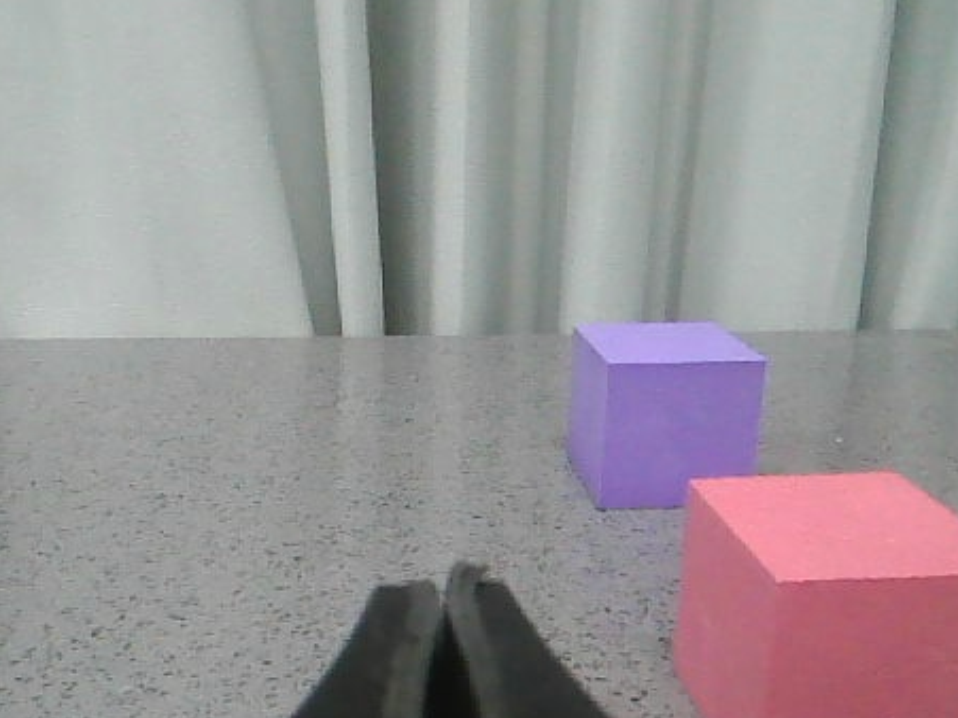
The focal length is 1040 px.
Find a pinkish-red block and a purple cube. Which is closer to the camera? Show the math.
Pinkish-red block: pixel (848, 642), depth: about 23.5 cm
Purple cube: pixel (663, 391), depth: about 38.9 cm
Depths: 23.5 < 38.9
Closer: pinkish-red block
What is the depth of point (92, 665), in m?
0.30
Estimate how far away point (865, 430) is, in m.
0.49
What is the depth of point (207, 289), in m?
0.64
